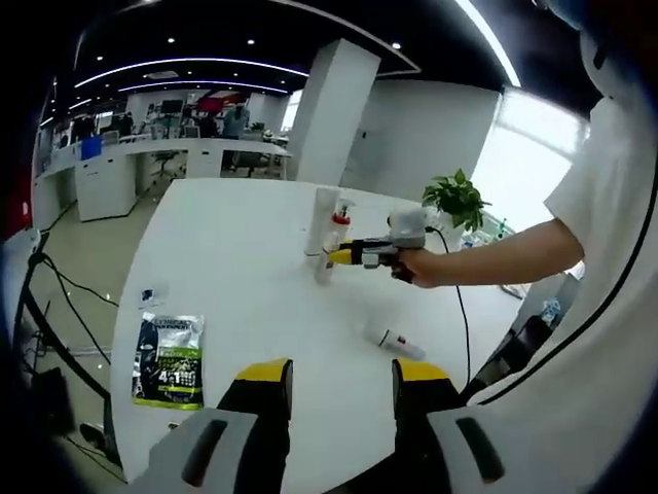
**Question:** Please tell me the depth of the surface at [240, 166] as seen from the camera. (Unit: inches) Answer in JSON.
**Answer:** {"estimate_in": 115}

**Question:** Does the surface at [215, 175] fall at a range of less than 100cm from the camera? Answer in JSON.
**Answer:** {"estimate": false}

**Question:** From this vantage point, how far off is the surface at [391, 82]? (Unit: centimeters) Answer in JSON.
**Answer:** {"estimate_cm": 270}

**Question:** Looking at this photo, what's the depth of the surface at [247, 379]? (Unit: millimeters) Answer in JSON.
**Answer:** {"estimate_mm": 81}

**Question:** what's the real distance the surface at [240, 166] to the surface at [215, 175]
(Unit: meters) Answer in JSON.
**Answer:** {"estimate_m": 1.24}

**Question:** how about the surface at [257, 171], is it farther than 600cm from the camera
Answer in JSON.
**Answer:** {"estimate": false}

